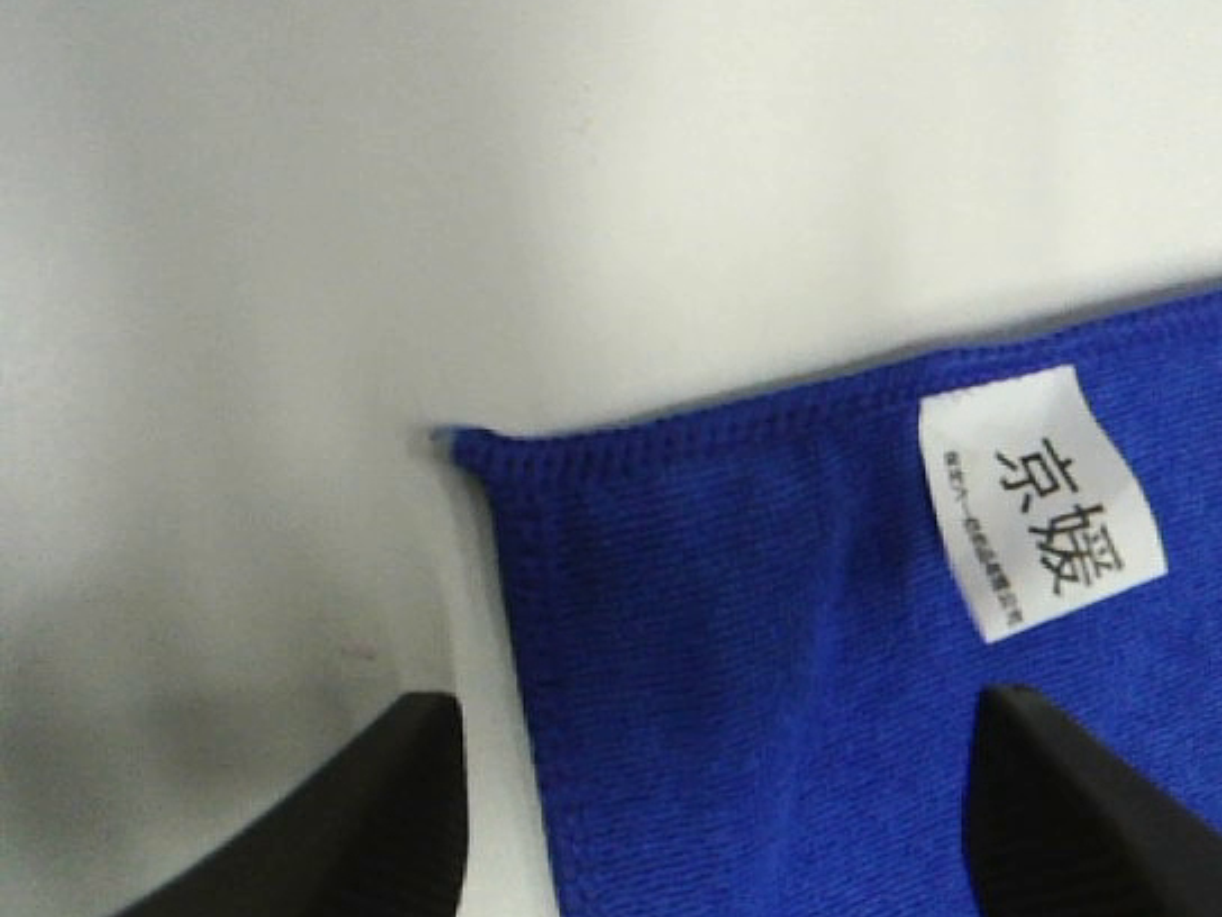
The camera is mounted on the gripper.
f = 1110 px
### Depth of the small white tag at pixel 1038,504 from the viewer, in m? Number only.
0.144

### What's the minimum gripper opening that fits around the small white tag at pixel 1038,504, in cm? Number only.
2.5

